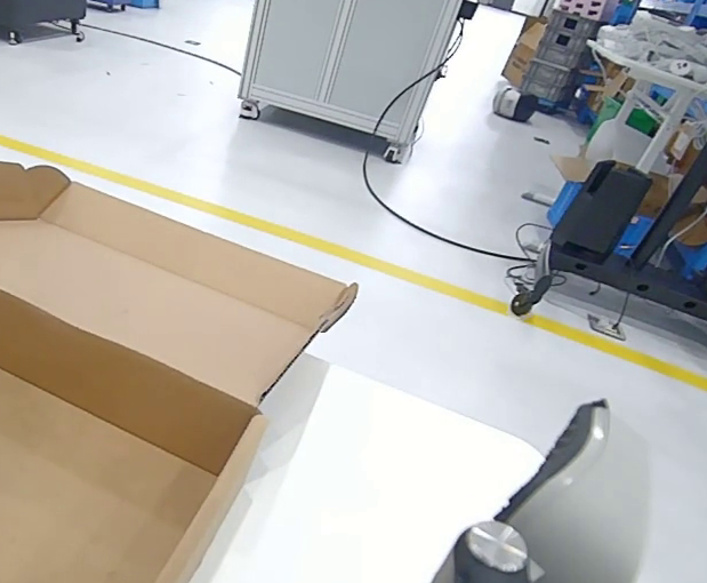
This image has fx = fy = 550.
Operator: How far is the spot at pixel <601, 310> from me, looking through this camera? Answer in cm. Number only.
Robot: 219.9
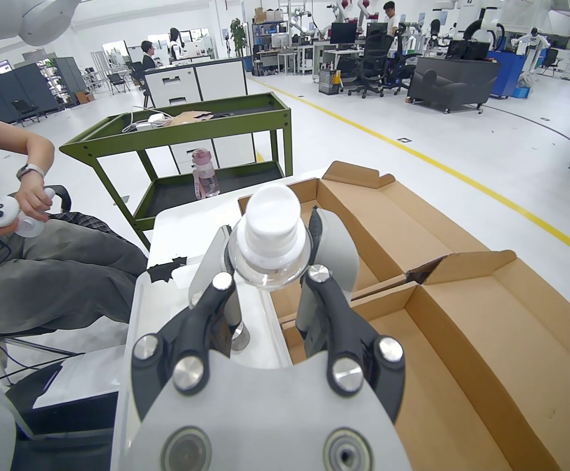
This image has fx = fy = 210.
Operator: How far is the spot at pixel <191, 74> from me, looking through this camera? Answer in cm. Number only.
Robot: 168.1
